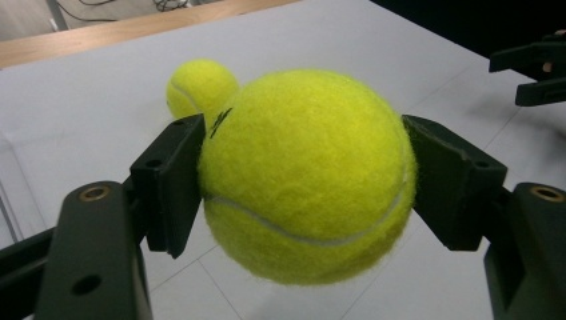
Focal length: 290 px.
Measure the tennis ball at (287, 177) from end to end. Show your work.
Physical size ≈ 6.7 cm
Edges: (199, 177), (414, 177)
Size in the image = 414 - 199 = 215 px
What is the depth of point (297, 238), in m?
0.077
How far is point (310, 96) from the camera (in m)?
0.081
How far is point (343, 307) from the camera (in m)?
0.195
